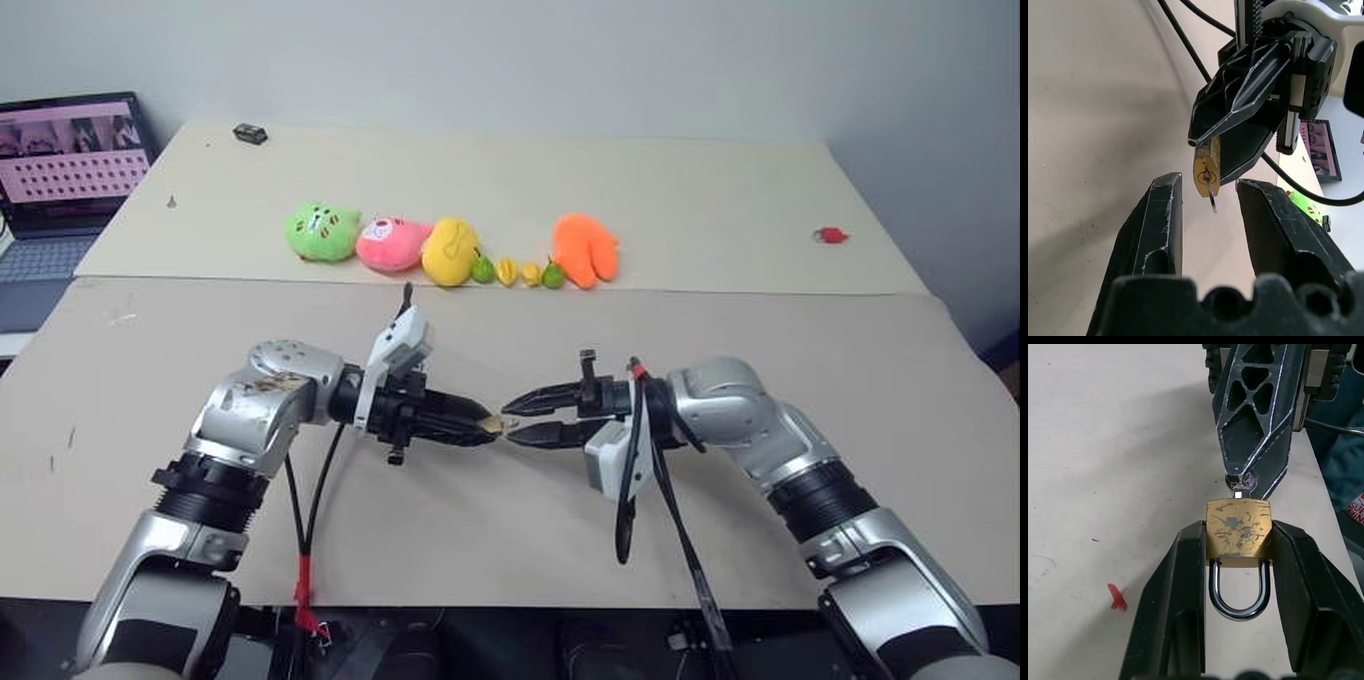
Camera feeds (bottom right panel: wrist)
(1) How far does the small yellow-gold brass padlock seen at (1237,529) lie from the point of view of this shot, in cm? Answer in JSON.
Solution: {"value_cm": 9.3}
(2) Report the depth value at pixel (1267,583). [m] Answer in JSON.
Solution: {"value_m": 0.086}
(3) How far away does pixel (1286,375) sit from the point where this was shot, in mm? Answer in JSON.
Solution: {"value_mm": 88}
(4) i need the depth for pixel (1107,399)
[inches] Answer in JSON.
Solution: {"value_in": 10.1}
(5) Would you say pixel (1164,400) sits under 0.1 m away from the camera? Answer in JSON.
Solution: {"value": false}
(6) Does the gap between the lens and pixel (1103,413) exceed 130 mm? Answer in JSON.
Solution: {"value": true}
